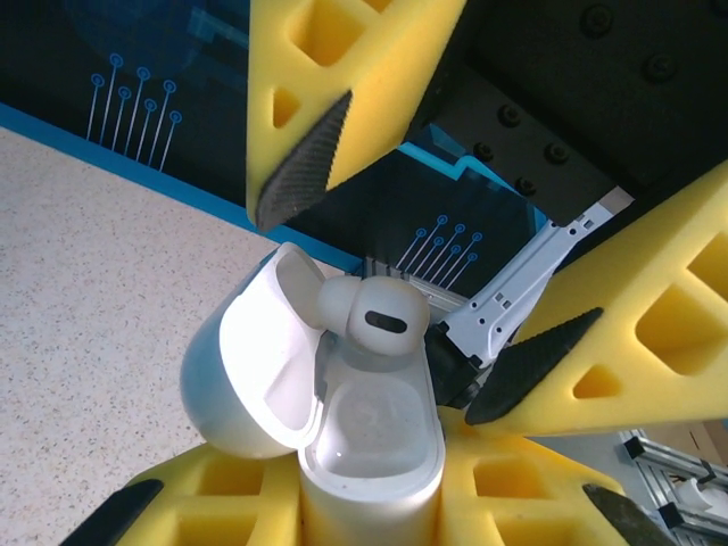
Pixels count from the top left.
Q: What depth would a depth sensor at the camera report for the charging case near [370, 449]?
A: About 72 millimetres from the camera.
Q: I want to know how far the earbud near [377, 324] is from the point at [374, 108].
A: I get 40 millimetres.
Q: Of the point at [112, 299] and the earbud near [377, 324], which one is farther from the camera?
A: The point at [112, 299] is more distant.
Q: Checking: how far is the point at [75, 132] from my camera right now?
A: Roughly 663 millimetres.
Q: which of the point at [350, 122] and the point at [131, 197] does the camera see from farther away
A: The point at [131, 197] lies farther out.
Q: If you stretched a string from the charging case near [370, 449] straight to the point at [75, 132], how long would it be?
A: The distance is about 774 millimetres.
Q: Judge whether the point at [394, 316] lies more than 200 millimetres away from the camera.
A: No.
